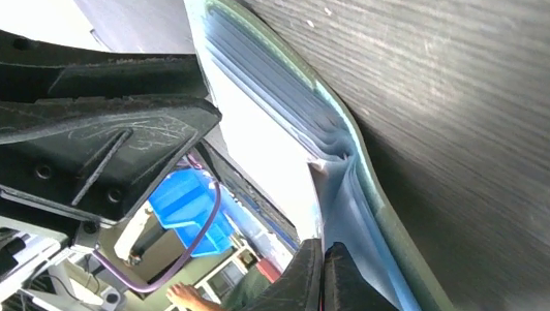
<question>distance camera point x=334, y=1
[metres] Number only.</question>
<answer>0.102</answer>
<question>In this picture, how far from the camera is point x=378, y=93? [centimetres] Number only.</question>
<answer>11.1</answer>
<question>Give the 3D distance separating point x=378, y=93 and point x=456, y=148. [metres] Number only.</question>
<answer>0.025</answer>
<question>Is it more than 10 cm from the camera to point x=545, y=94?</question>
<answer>No.</answer>
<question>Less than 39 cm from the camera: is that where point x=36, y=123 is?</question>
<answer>Yes.</answer>
